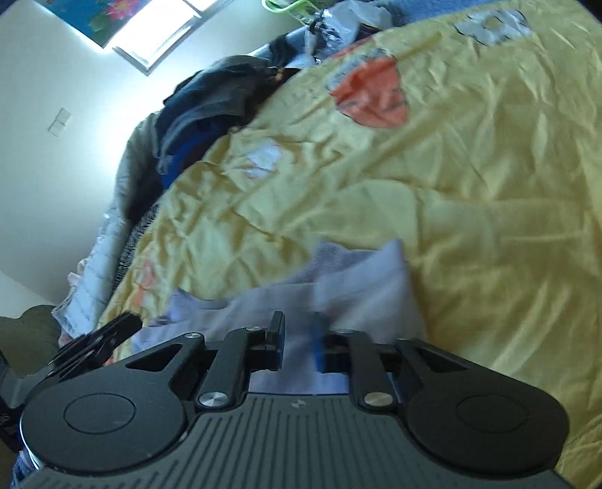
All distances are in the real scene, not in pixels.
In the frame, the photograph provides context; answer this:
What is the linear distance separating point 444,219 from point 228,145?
0.362m

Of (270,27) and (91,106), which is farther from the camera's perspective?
(270,27)

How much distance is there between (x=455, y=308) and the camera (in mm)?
117

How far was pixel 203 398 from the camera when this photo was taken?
0.055 meters

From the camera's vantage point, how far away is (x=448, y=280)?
125 millimetres

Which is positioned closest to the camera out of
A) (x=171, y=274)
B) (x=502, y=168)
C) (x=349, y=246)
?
(x=502, y=168)

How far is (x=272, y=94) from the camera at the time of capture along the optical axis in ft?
1.425

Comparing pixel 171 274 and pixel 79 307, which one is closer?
pixel 171 274

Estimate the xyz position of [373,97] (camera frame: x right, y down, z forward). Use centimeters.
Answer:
(7.3, -15.0, 23.5)

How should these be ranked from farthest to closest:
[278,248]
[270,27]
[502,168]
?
1. [270,27]
2. [278,248]
3. [502,168]

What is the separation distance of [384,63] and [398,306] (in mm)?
275

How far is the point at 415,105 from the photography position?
194 millimetres

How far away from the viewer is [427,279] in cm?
13.3

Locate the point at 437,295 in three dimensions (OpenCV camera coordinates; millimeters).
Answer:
(70, 21, 126)

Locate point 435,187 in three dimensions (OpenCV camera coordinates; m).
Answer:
(0.083, -0.039, 0.151)

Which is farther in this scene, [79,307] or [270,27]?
[270,27]

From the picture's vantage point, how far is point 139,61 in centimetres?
125.8

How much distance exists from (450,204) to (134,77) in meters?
1.941

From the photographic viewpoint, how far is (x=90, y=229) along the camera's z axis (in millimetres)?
1527

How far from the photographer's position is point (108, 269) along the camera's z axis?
0.675 metres

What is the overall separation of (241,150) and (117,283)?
0.579m

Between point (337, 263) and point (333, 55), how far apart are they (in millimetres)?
379

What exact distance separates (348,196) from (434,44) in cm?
22.1
